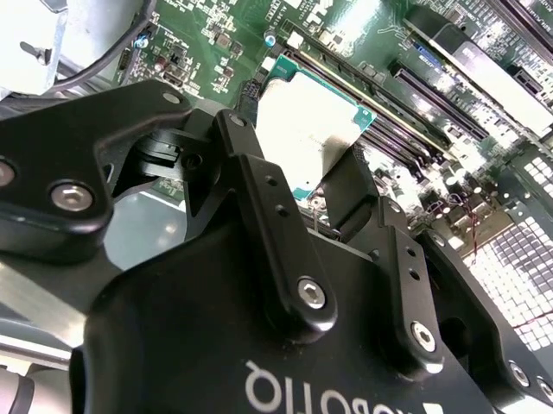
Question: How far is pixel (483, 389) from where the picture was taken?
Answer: 0.092 m

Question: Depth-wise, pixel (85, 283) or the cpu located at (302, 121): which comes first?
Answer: Pixel (85, 283)

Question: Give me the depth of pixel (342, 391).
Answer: 0.065 m

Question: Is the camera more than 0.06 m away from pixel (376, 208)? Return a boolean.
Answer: True

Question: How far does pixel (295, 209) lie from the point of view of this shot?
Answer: 0.091 m

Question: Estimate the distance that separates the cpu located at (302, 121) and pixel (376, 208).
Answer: 0.052 m

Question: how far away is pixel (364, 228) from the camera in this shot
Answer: 0.127 m

